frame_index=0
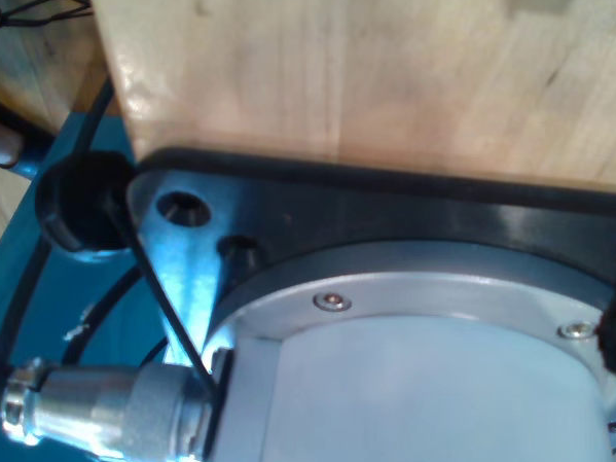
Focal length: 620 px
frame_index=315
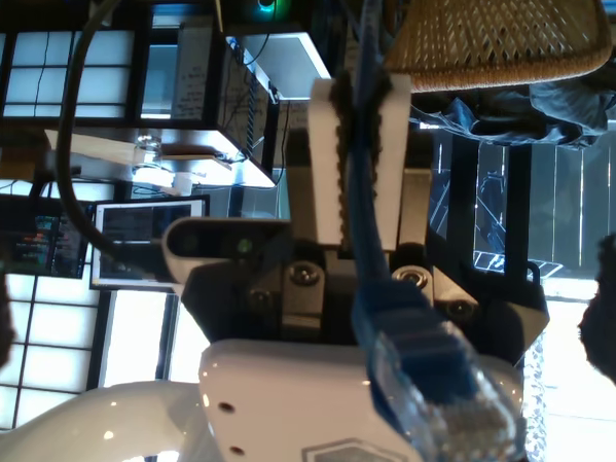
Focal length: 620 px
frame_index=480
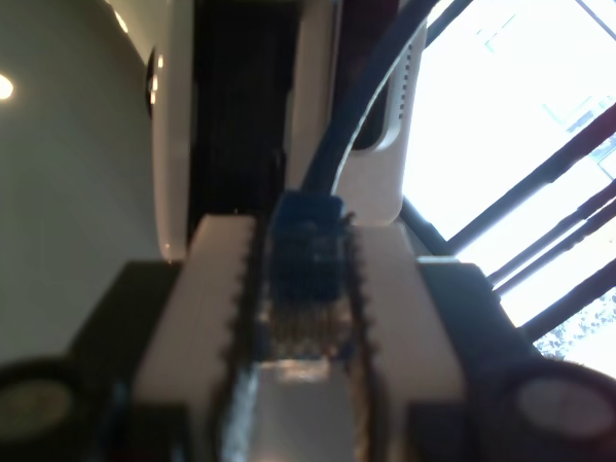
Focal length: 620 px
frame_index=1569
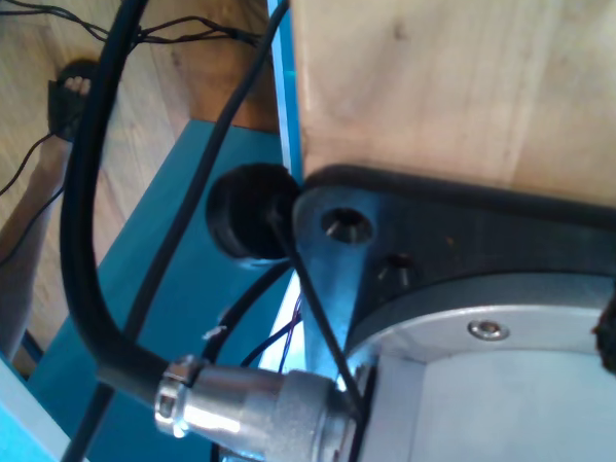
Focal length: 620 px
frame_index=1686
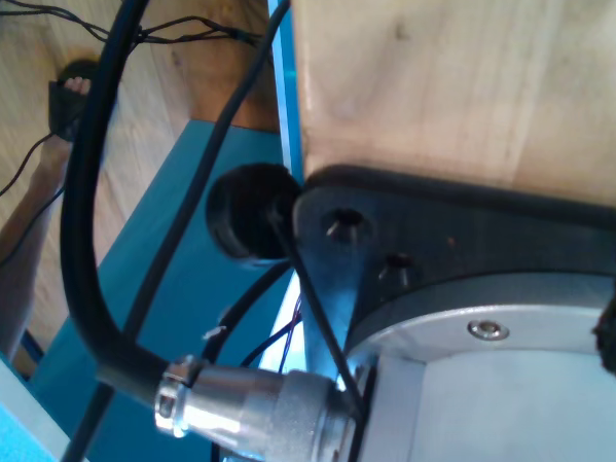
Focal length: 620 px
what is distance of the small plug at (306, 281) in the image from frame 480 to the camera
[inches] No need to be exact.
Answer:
4
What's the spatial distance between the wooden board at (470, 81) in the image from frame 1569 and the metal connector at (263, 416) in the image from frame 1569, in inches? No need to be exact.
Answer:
4
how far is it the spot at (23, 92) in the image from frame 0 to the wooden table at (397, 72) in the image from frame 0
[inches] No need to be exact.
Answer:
52
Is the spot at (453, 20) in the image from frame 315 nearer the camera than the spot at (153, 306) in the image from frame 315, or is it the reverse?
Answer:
spot at (453, 20) in the image from frame 315
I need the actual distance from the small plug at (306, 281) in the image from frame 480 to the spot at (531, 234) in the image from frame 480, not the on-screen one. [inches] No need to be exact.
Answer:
93
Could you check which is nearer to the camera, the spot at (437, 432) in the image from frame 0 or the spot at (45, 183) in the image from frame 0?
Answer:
spot at (437, 432) in the image from frame 0
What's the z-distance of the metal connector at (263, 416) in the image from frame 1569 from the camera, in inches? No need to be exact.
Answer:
6
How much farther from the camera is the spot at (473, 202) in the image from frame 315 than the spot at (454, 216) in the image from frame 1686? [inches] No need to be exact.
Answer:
91
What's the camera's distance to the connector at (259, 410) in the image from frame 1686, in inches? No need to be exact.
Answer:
6
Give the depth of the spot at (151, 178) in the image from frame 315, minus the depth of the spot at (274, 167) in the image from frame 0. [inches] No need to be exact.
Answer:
82
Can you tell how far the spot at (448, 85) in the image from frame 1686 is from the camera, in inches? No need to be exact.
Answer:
4
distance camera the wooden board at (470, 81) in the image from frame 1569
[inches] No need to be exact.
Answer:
4
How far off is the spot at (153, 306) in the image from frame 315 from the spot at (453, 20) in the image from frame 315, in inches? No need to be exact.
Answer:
63
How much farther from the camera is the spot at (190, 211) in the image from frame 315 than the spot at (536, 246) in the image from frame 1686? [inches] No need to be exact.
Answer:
75
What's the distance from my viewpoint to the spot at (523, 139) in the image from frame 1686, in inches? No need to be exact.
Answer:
4
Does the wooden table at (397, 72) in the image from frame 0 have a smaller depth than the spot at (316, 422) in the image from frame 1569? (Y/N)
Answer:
Y
